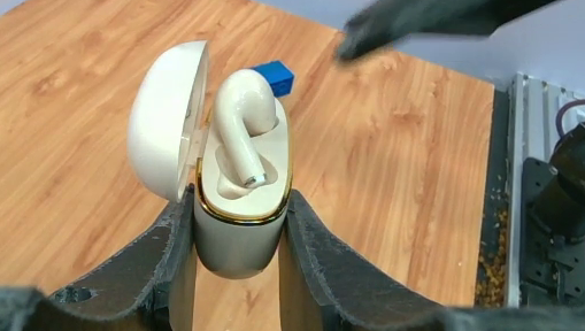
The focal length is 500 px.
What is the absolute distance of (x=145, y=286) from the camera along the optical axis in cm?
7.8

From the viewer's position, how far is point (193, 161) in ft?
0.39

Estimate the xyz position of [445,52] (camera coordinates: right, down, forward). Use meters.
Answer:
(0.256, -0.192, 0.855)

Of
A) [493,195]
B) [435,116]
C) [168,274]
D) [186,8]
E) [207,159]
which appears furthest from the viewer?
[186,8]

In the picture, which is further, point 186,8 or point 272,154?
point 186,8

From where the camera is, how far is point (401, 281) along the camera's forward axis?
1.716 ft

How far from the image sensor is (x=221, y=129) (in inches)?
4.77

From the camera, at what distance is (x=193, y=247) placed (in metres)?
0.12

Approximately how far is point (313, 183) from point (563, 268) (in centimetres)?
28.0

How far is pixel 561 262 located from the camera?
56.5cm

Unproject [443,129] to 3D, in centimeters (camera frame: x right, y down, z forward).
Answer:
(20.5, -5.1, 70.2)

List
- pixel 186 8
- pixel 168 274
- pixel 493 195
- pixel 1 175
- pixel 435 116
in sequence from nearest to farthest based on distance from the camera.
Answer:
pixel 168 274 < pixel 1 175 < pixel 493 195 < pixel 435 116 < pixel 186 8

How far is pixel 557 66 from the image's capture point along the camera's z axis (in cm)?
81.2

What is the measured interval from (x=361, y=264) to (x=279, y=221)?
2.6 cm

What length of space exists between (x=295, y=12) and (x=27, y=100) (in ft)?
1.63

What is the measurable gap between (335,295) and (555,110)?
32.12 inches

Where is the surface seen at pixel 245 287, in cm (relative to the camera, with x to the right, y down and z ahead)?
(-4.6, 11.6, 47.8)

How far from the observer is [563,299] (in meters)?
0.54

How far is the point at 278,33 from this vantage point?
780 millimetres

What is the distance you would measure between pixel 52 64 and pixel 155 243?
62.1 cm

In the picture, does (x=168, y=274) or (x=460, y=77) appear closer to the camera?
(x=168, y=274)

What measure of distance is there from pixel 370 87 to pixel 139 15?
1.207 feet

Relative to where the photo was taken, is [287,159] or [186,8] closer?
[287,159]
